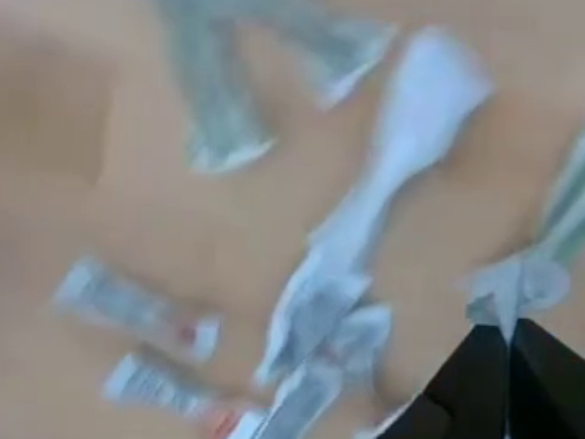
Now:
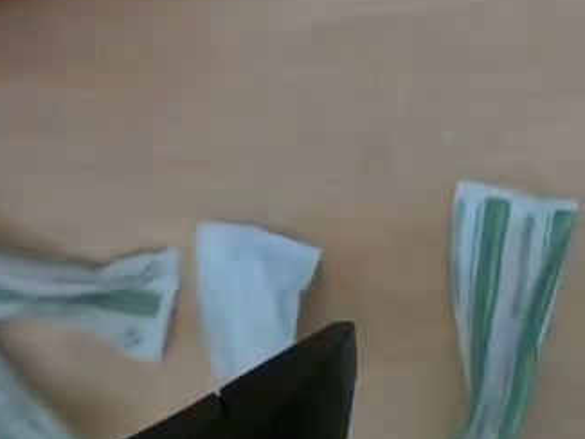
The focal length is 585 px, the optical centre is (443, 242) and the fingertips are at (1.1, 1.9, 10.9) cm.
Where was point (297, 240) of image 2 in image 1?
[478, 77]
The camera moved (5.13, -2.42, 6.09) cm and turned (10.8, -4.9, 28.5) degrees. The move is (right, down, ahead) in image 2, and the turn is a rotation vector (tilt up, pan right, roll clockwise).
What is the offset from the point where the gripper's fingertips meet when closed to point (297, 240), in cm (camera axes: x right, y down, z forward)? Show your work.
Same point in image 1: (478, 77)
Lens distortion: small
Corrected for the turn = (478, 77) rotated by (-10.8, 4.9, -28.5) degrees = (470, 178)
Parallax in x = 470 − 297 = 173 px
Pixels from centre = 470 − 443 = 27 px
Depth = (focal length × move right − pixels from centre × move ahead) / parallax = (585 × 5.13 − 27 × 6.09) / 173 = (3001.05 − 164.43) / 173 = 2836.62 / 173 = 16.4 cm
Right of the camera = (x − centre x) × depth / focal length = (297 − 443) × 16.4 / 585 = -4.1 cm
Down from the camera = (y − centre y) × depth / focal length = (240 − 242) × 16.4 / 585 = -0.1 cm
From the fingertips = (right, down, depth) − fingertips = (-4.1, -0.1, 16.4) − (1.1, 1.9, 10.9) = (-5.2, -2.0, 5.5) cm
Between the fingers? no
